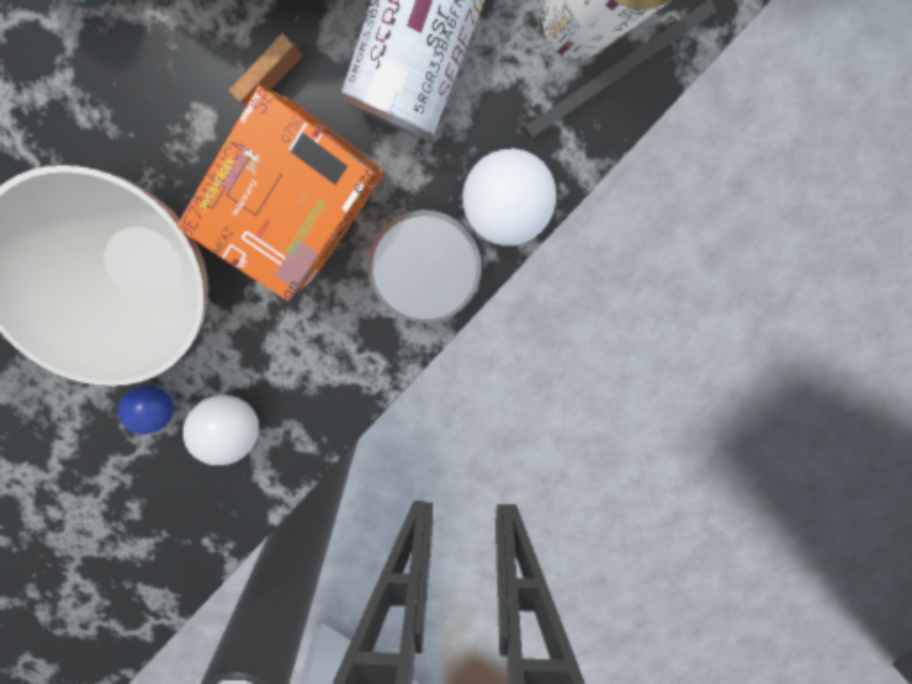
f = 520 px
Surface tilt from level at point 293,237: 0 deg
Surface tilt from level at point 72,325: 57 deg
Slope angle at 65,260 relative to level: 50 deg
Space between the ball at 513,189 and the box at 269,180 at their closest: 6 centimeters
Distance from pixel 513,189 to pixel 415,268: 9 centimeters
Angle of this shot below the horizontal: 71 deg
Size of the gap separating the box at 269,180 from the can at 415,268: 2 centimeters
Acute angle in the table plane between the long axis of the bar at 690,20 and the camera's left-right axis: 33 deg
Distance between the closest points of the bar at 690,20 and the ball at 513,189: 2 centimeters
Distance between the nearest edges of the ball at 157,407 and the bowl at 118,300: 4 centimeters
